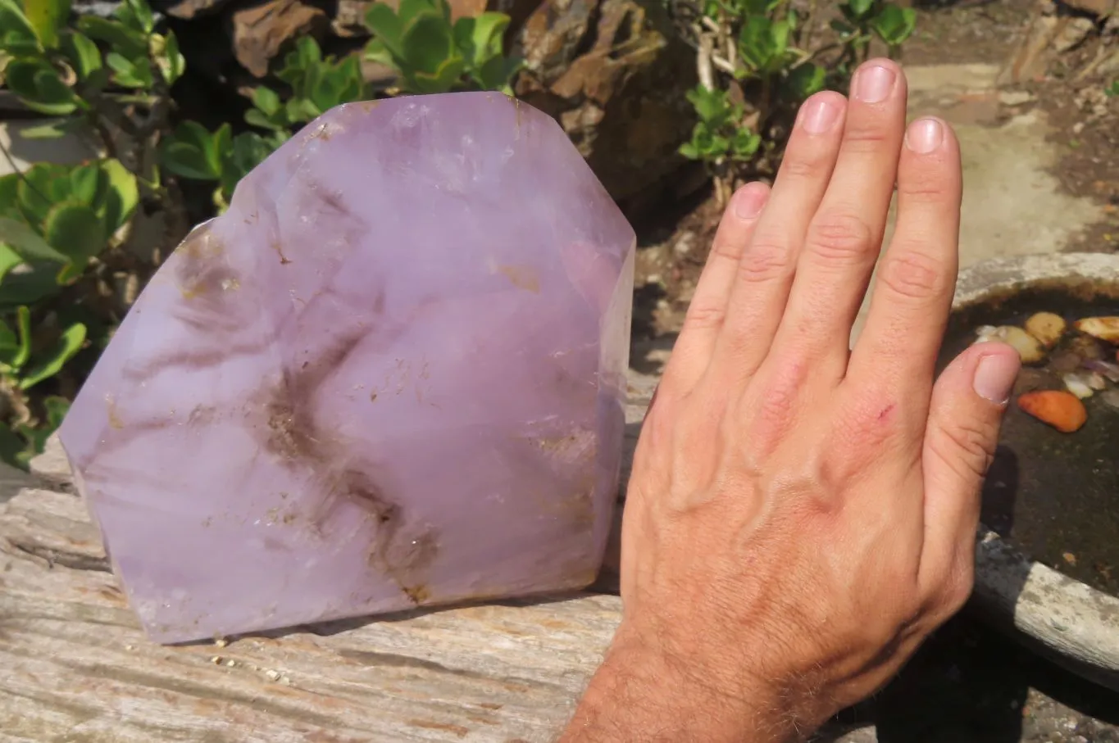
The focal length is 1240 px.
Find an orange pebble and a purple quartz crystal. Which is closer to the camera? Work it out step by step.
Orange pebble: pixel (1055, 409), depth ≈ 53.0 cm
Purple quartz crystal: pixel (370, 379), depth ≈ 35.3 cm
Comparison: 35.3 < 53.0
Answer: purple quartz crystal
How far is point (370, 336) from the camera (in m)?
0.350
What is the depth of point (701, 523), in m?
0.370
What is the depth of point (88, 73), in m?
0.549
